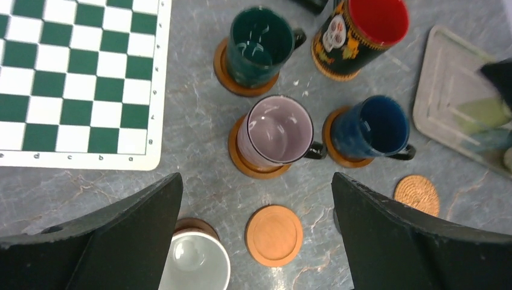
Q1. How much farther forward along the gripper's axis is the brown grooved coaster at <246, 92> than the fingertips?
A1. 24.8 cm

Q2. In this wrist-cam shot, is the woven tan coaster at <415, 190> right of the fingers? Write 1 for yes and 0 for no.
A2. 1

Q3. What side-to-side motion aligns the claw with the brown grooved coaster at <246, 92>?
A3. left by 1.9 cm

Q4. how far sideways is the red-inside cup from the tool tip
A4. right by 19.5 cm

